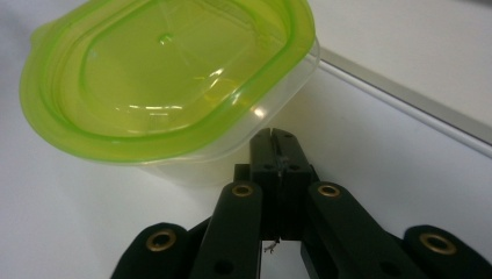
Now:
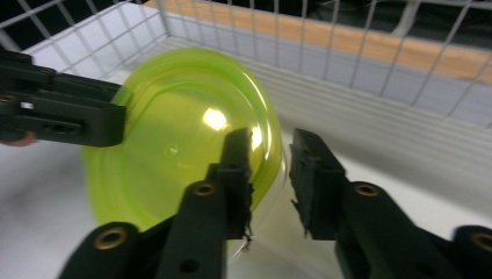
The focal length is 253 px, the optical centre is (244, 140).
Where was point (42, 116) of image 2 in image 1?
moved
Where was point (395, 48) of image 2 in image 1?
out of view
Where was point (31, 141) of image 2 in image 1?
moved
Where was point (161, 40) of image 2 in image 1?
out of view
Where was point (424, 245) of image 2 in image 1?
on the gripper
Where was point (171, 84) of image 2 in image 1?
out of view
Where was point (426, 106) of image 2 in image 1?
out of view
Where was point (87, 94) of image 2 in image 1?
moved
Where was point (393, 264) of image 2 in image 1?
on the gripper
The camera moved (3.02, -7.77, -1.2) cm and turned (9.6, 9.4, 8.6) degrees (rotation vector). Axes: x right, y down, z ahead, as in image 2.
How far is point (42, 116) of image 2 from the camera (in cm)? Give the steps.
Match in image 1: it moved, so can't triangulate
Depth by eye ≈ 11.8 cm
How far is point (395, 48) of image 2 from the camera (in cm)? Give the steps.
Match in image 1: out of view, so can't triangulate
Depth by eye ≈ 30.1 cm
